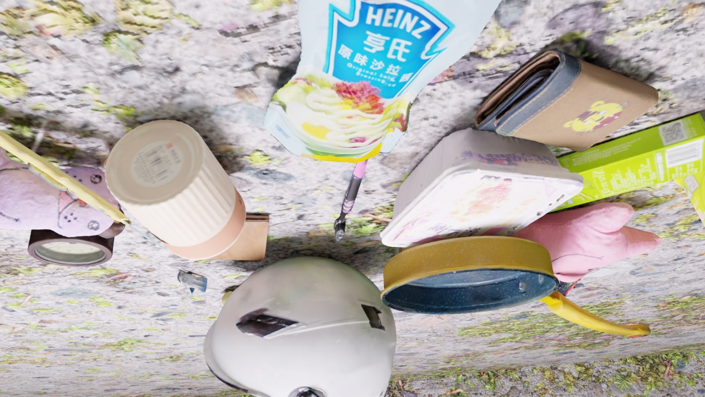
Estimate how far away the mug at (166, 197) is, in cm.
43.1
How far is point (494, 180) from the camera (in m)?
0.461
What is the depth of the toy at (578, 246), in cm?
63.3
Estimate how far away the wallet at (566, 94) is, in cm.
39.9
